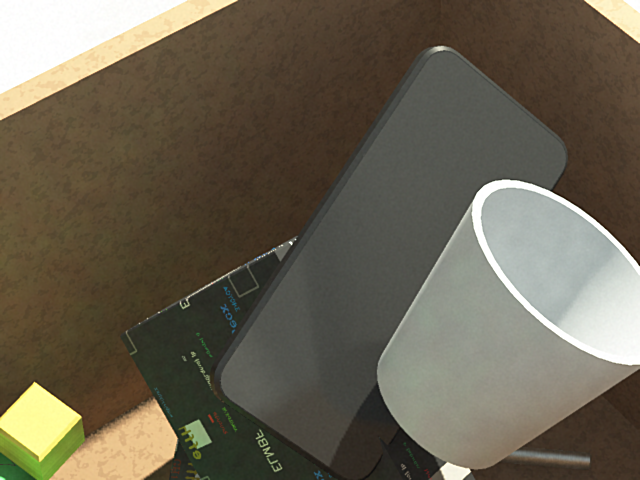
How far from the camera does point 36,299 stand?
67.0 centimetres

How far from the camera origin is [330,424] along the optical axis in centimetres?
58.8

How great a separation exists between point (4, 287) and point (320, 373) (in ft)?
0.48

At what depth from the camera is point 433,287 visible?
543 millimetres

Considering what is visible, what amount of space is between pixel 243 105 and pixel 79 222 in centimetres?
8.4

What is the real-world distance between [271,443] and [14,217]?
134mm

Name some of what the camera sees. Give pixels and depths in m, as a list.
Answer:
- phone [375,260]: 0.590 m

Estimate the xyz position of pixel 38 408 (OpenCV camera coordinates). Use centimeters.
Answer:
(-11.1, 6.6, 63.5)

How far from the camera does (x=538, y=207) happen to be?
0.57 meters

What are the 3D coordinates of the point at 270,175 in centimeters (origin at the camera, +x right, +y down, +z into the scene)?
(-2.2, -2.9, 71.9)

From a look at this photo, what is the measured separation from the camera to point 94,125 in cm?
62.4

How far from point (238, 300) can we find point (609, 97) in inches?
6.72

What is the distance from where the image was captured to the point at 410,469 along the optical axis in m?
0.60

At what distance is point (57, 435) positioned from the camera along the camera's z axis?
2.064ft

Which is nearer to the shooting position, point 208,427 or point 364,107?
point 208,427

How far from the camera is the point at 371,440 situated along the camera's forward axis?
59.5 centimetres

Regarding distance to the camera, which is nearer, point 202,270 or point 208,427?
point 208,427

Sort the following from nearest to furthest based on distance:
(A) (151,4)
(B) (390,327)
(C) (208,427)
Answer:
(B) (390,327) < (C) (208,427) < (A) (151,4)
